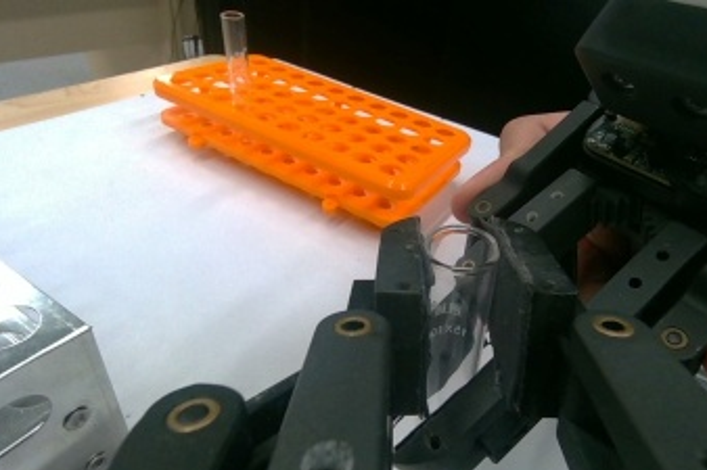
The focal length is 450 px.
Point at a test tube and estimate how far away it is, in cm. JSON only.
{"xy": [461, 245], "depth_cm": 11.7}
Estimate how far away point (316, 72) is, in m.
1.35
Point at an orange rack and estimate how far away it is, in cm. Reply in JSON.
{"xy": [348, 145], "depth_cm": 32.9}
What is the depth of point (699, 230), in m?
0.12
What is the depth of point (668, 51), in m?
0.11
